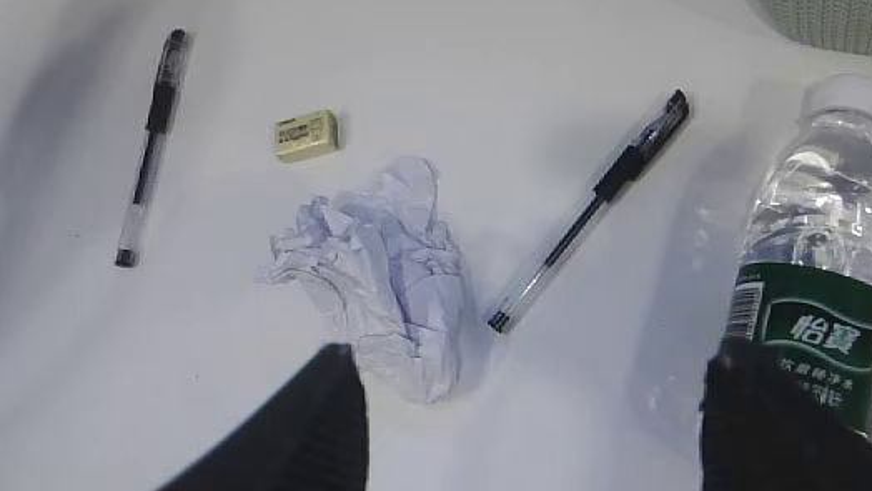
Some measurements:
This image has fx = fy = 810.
Operator: If a divider is placed between the yellow eraser at <305, 137> and the pen at <656, 133>, on which side of it in the image does the yellow eraser at <305, 137> end up, right or left?
Robot: Left.
Operator: To help a person at the camera spot the bottle at <819, 265>, should I tell them it's right or left of the yellow eraser at <305, 137>?
Robot: Right.
Operator: Moving the pen at <656, 133> only sideways to close the gap with the bottle at <819, 265>, does it go left or right?
Robot: Right.
